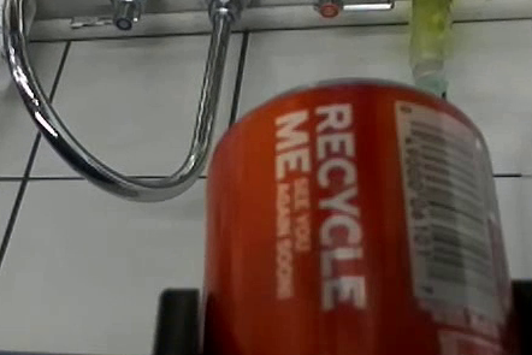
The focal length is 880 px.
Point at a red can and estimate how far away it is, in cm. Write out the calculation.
Pixel: (358, 279)
Edges: (204, 330), (510, 289)
Size in the image = sqrt((510 - 204)^2 + (330 - 289)^2) = 309 px
True size: about 5.2 cm
Distance from the camera = focal length * true size / size in the image = 880 * 5.2 / 309 = 14.8 cm
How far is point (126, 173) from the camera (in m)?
0.864
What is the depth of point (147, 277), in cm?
77.9
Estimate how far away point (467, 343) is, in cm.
13.6
